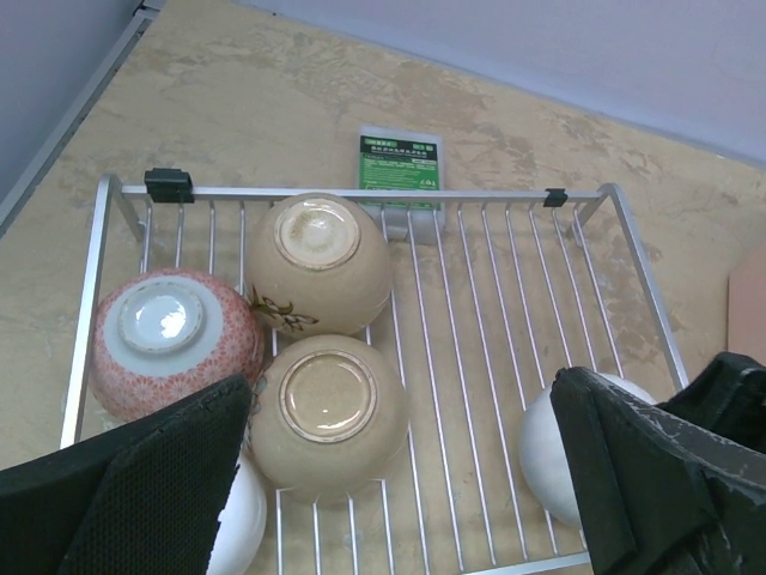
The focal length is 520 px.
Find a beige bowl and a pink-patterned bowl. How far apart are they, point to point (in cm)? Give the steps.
Beige bowl: at (329, 425), depth ≈ 30.2 cm
Pink-patterned bowl: at (177, 330), depth ≈ 31.4 cm
Offset in the image plane ≈ 11.1 cm
Depth offset = 31.4 − 30.2 = 1.2 cm
Total distance = √(offset in the image plane² + depth offset²) = √(11.1² + 1.2²) = 11.2 cm
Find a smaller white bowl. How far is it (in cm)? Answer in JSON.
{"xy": [244, 514], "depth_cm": 29.4}
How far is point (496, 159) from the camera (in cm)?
57.3
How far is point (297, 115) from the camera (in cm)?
53.9
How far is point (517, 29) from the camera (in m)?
0.598
